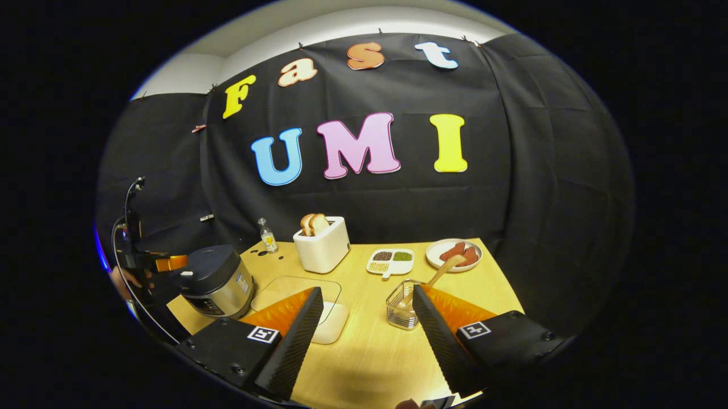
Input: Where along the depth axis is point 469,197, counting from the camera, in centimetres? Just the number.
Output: 80.1
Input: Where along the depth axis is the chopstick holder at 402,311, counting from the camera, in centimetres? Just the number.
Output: 30.1
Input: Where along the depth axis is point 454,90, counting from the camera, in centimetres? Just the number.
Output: 66.4
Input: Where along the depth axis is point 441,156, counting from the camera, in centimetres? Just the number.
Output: 76.7
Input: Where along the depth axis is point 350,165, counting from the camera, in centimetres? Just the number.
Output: 81.7
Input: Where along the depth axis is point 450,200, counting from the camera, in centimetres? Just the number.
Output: 81.5
